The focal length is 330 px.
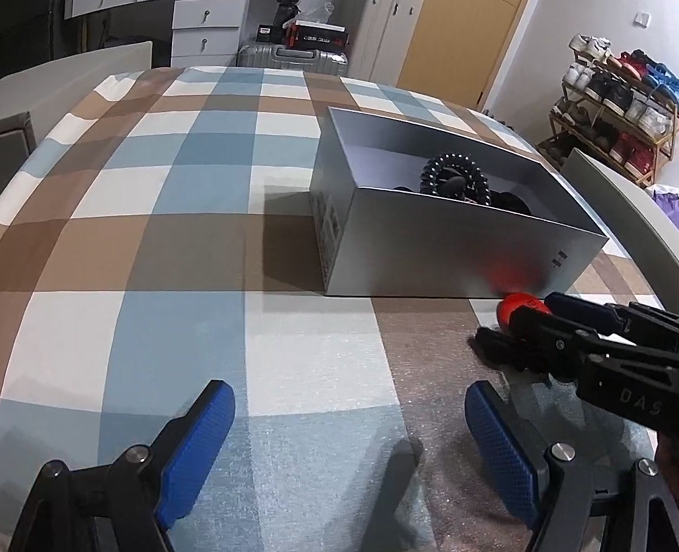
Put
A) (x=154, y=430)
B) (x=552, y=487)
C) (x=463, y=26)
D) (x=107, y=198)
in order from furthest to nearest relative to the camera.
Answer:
(x=463, y=26), (x=107, y=198), (x=154, y=430), (x=552, y=487)

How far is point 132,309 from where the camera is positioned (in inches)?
5.35

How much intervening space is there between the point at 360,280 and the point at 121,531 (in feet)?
0.464

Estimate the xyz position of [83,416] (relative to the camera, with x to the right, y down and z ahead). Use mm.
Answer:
(-104, 54, 97)

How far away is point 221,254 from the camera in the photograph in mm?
172

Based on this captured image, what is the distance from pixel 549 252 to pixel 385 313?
10.4 cm

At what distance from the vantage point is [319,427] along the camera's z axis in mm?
121

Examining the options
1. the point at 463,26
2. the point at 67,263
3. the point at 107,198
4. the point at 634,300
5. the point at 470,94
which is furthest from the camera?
the point at 470,94

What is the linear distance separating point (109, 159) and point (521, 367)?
330mm

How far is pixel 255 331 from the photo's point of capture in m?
0.145

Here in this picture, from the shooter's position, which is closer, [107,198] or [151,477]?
[151,477]

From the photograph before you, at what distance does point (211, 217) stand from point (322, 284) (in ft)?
0.266

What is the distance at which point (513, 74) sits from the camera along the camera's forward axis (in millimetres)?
1870

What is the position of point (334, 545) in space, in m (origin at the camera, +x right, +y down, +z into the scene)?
(-0.003, 0.094, 0.089)

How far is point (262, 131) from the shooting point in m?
0.287

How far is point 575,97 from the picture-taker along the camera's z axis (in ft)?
4.199

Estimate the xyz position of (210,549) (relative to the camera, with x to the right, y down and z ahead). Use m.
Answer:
(-0.045, 0.091, 0.079)

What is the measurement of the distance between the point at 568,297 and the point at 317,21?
5.632 ft

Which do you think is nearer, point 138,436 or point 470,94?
point 138,436

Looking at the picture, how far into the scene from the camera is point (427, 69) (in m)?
1.925

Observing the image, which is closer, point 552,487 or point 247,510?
point 552,487

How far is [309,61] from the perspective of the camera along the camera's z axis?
1198 mm

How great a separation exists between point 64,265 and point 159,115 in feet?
0.723
